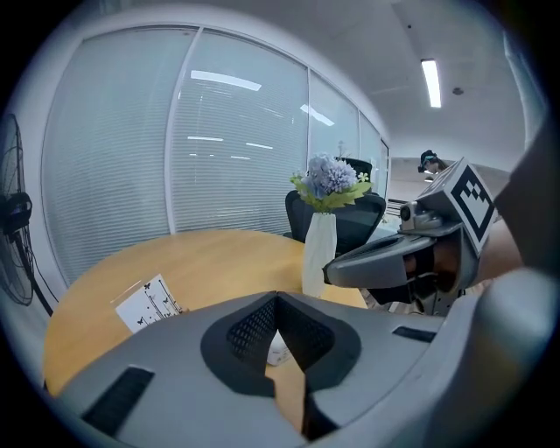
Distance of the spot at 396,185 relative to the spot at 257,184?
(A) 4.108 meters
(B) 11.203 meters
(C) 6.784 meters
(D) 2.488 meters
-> A
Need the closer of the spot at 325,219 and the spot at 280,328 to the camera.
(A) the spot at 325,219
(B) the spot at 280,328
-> B
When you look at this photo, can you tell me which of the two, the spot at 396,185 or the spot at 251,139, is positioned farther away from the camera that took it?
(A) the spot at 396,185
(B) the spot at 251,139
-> A
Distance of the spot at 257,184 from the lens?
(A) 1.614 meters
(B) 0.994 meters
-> B
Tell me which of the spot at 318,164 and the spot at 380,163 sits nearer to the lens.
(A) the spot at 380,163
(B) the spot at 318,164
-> B
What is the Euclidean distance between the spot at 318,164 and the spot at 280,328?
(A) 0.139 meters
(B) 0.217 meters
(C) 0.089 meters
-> B
